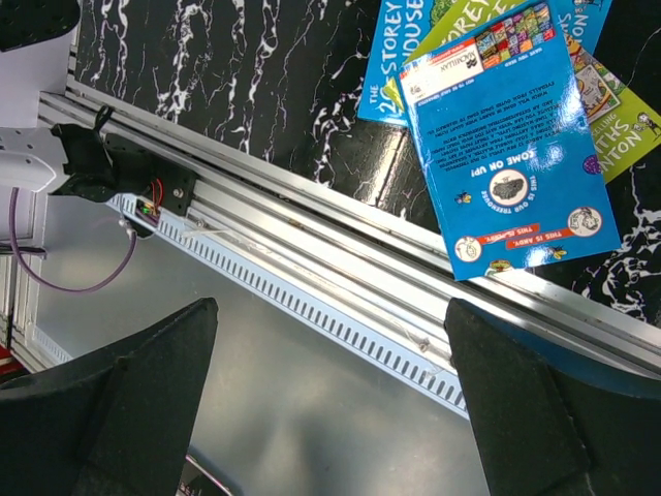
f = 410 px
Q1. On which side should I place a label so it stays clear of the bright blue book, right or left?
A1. left

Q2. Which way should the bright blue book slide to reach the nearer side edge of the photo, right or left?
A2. right

